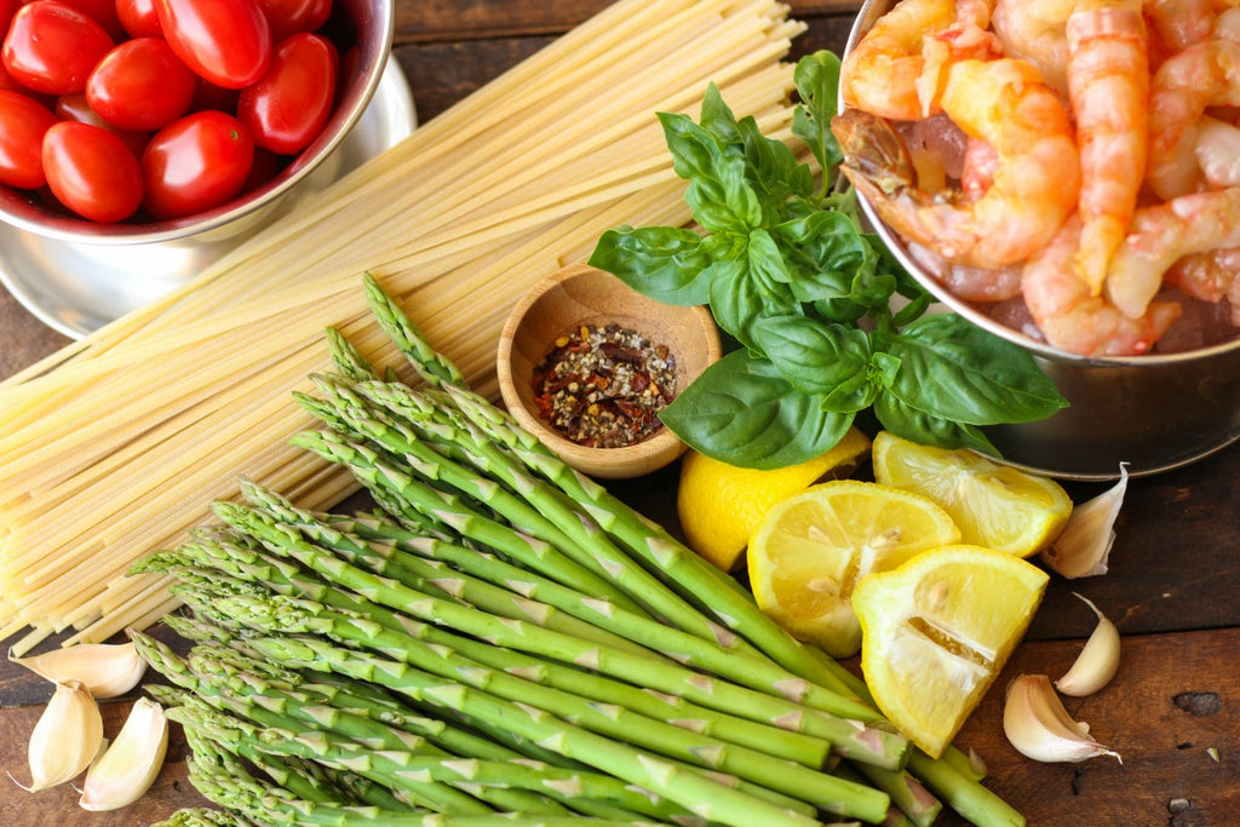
- Would the small wooden bowl near (598, 310) go between two walls 3 cm apart? Reply YES or NO.
- NO
- How wide should I open the fingers to get around the lemon wedge near (837, 555)? A rough figure will do.
- 6 cm
- From this photo, how wide is the lemon slice near (942, 633)? A rough figure will do.
- 5 cm
